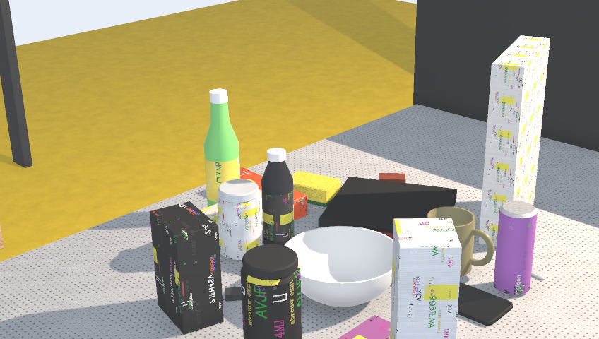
> What's the z-distance of the bottle at 220,147 from the camera (m)?
roughly 1.46 m
> What's the camera depth reading for pixel 455,61 (m)?
roughly 1.99 m
> How much greater is the camera distance to the sponge at 316,187 than to the jar at 239,218 (m)?
roughly 0.22 m
> Of the two, pixel 97,229 and pixel 216,293, which is closest to the camera?
pixel 216,293
> If I'm looking through this camera, how far away is pixel 475,28 (m)?
roughly 1.92 m
> What's the z-distance of pixel 280,260 from the camera (m)?
roughly 1.07 m
> Check if pixel 461,191 is closer to camera than pixel 190,280.
no
> I'm wondering how far the bottle at 220,147 is from the jar at 239,218. (Unit: m)
roughly 0.16 m
